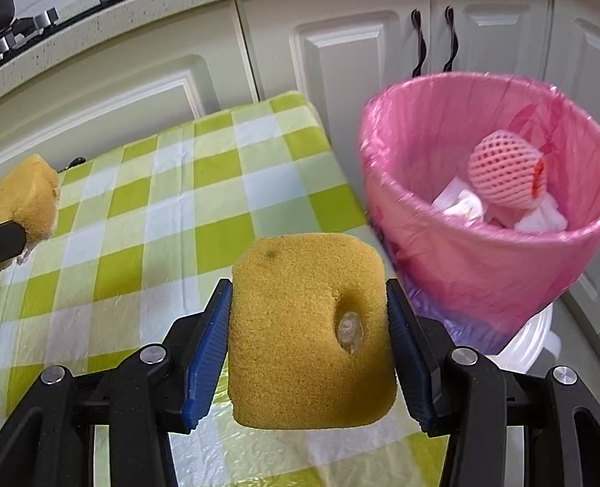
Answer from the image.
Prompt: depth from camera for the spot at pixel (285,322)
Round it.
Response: 0.11 metres.

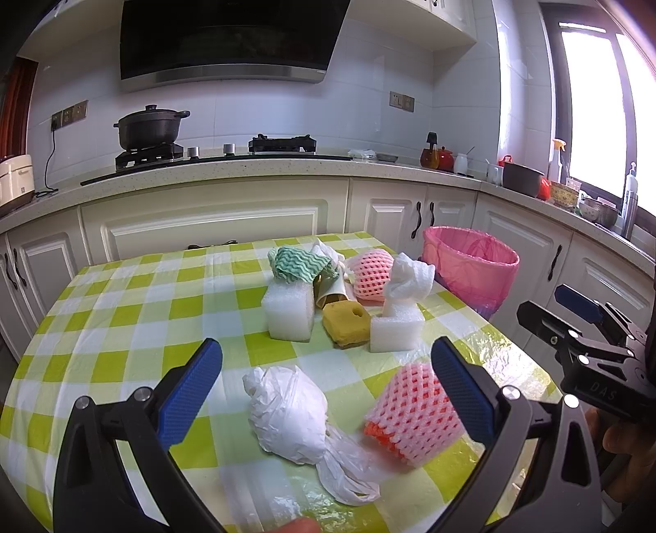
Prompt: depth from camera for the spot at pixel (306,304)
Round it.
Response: 0.29 metres.

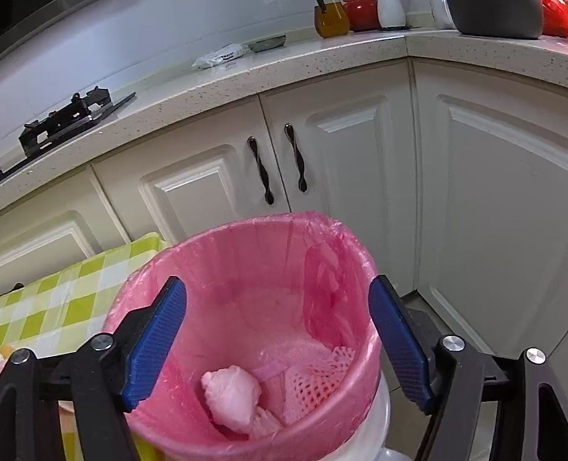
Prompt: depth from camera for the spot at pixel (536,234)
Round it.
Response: 0.35 metres.

